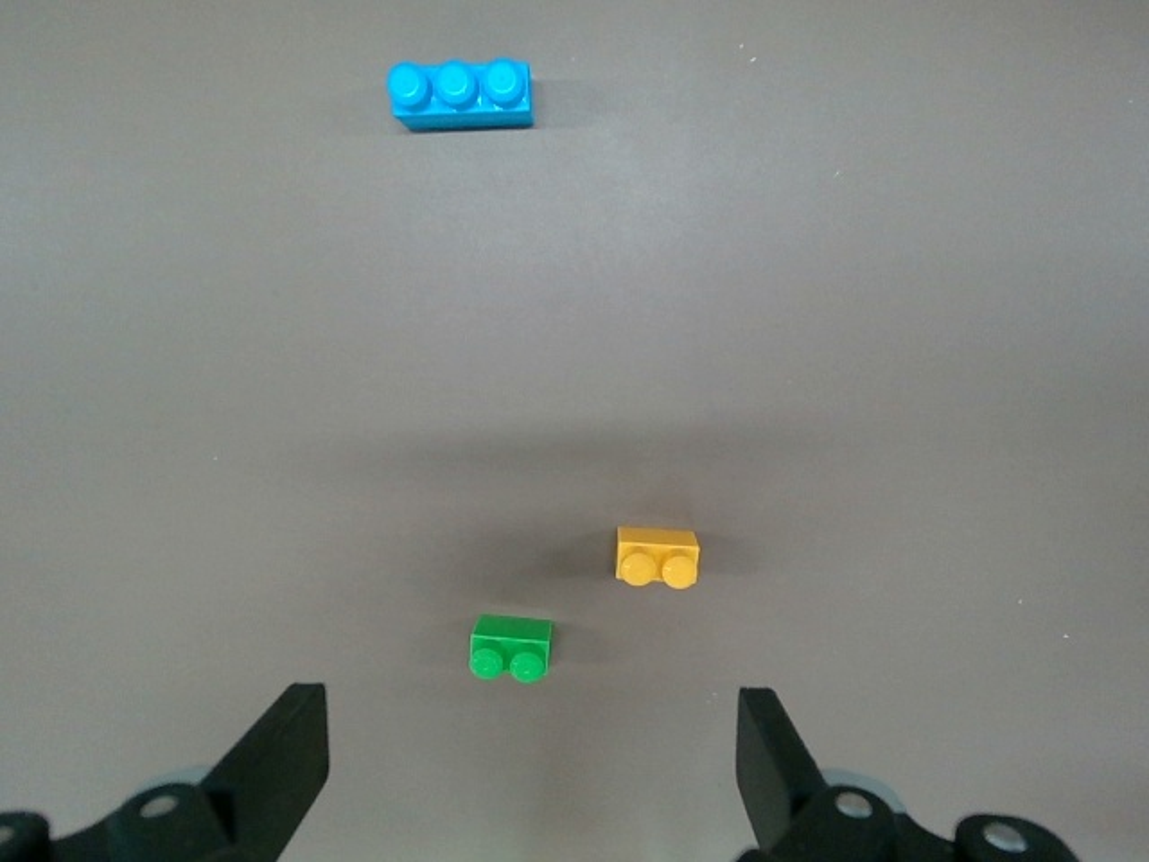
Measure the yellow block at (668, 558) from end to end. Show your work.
Physical size ≈ 6.0 cm
Edges: (618, 555), (697, 560)
Apparent size = √((697 - 618)² + (560 - 555)²) = 79 px
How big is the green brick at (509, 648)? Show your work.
Physical size ≈ 6.4 cm
Edges: (470, 645), (550, 653)
Apparent size = √((550 - 470)² + (653 - 645)²) = 80 px
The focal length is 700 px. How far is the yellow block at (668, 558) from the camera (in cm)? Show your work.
Distance = focal length × physical size / apparent size = 700 × 6.0 / 79 = 53.2 cm
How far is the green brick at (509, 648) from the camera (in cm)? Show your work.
Distance = focal length × physical size / apparent size = 700 × 6.4 / 80 = 56.0 cm
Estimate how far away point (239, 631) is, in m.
0.590
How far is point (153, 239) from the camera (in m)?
0.522
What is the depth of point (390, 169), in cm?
51.1
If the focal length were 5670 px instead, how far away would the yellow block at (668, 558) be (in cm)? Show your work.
Distance = focal length × physical size / apparent size = 5670 × 6.0 / 79 = 430.6 cm
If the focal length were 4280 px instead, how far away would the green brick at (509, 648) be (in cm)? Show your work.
Distance = focal length × physical size / apparent size = 4280 × 6.4 / 80 = 342.4 cm
